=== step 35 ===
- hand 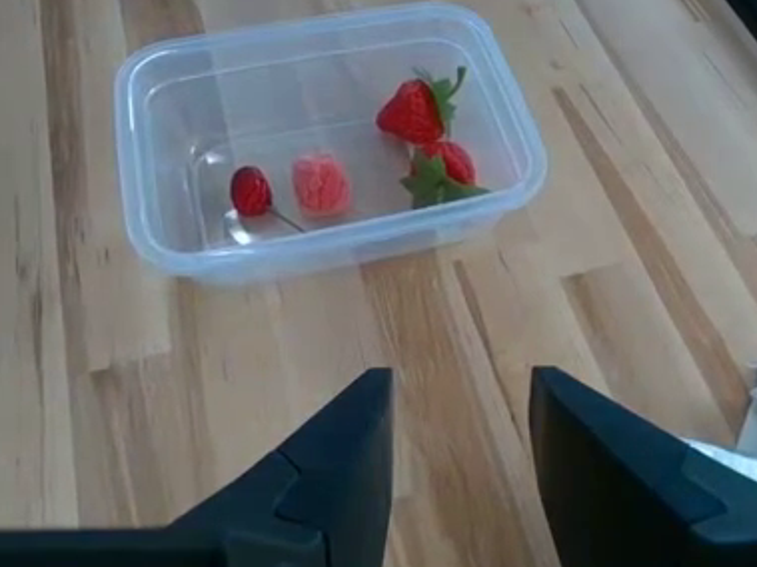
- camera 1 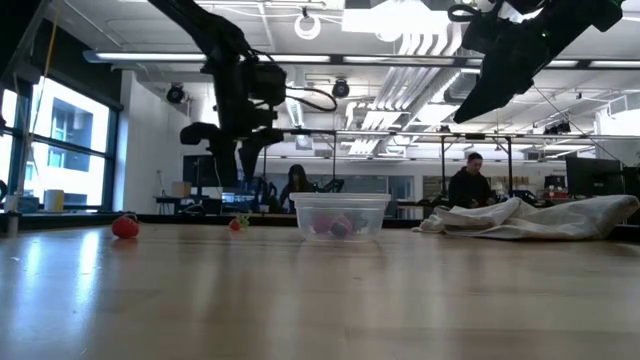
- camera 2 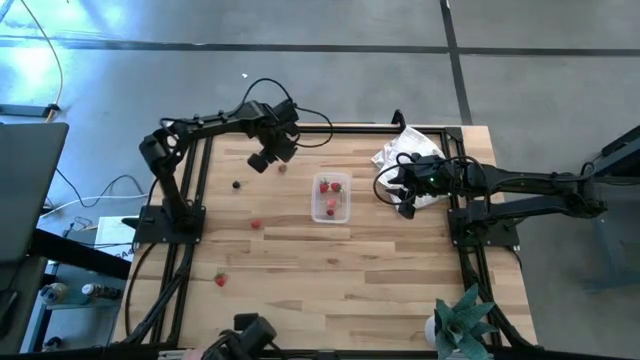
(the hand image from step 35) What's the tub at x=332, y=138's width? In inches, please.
About 4.8 in
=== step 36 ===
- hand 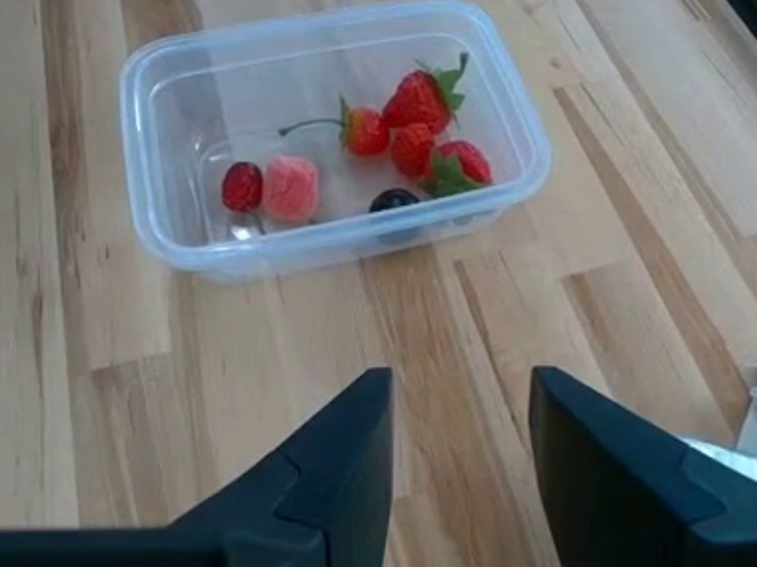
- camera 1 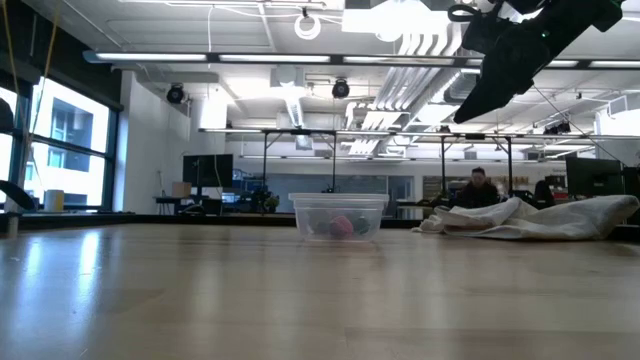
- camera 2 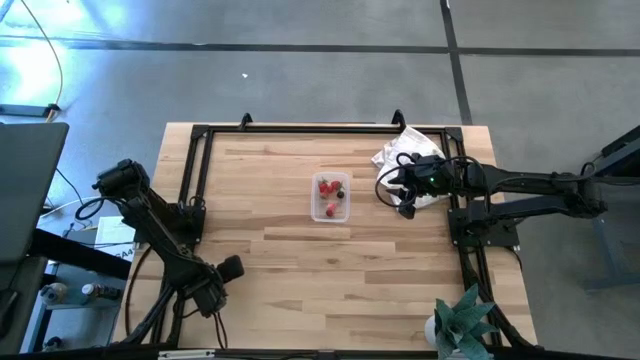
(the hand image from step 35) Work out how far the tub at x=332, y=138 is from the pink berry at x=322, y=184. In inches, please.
About 1.6 in
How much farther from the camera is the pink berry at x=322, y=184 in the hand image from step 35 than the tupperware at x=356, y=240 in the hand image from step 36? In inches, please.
1.7 in
